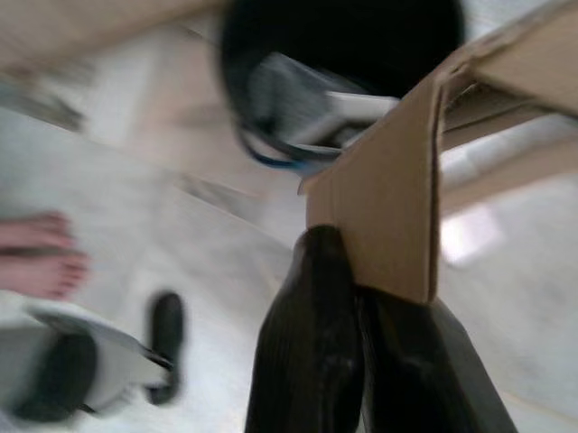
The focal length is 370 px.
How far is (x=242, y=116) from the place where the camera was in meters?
0.434

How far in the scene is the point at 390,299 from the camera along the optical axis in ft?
0.206

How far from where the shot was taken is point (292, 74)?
610 mm

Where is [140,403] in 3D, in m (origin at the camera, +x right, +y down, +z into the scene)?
(-0.273, 0.347, 0.681)

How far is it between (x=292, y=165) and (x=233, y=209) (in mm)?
289

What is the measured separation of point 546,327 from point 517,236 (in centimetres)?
16.1

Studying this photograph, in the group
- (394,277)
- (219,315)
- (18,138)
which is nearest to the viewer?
(394,277)

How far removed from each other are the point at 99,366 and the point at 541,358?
2.222 ft

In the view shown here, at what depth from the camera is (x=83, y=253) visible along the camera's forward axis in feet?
2.447

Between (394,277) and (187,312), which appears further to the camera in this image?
(187,312)

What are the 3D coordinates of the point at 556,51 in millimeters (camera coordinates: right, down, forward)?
(53, -32, 72)

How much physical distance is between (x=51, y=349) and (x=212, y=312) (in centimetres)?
37.9

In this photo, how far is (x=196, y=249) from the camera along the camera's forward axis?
0.709m

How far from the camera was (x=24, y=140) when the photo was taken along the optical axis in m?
0.833

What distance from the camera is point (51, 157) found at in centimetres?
81.5

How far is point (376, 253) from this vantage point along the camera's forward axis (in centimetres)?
6.8

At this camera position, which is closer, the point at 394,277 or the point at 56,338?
the point at 394,277
